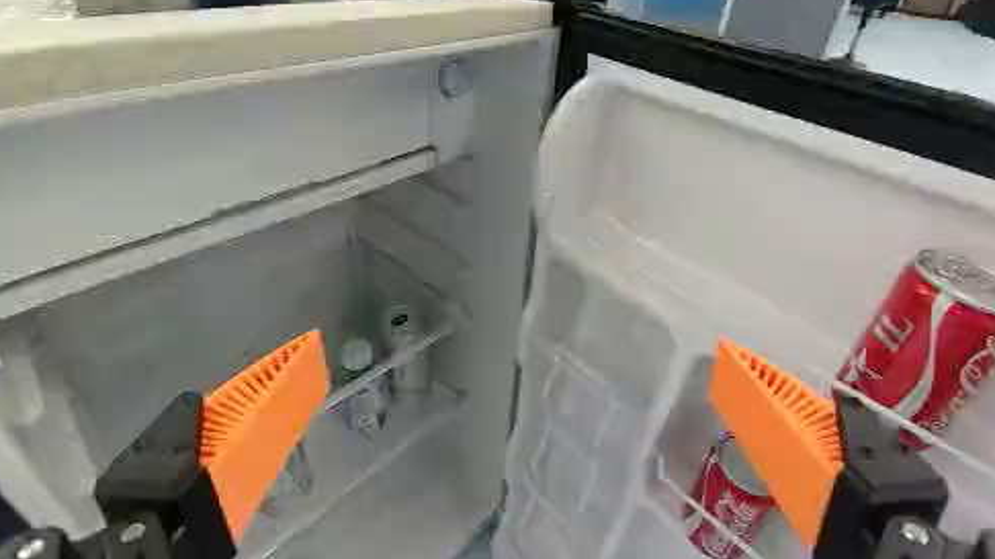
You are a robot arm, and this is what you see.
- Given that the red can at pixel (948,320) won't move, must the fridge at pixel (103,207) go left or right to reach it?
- right
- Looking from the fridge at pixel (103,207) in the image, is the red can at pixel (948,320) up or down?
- down
